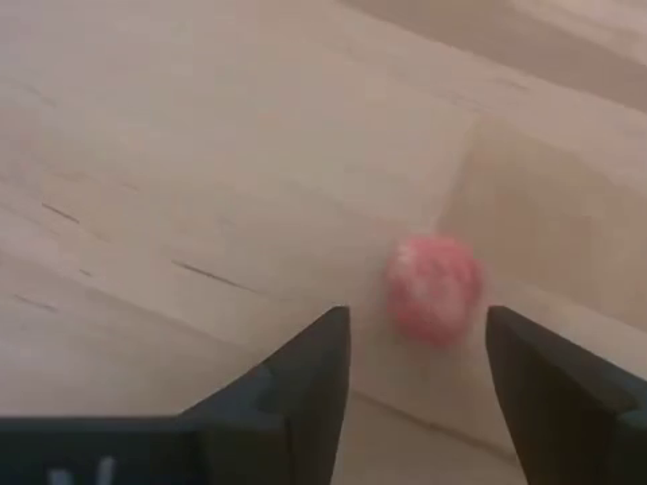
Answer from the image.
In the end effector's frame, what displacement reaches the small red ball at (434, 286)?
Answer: 0.4 cm to the right; 0.2 cm up; 1.5 cm forward
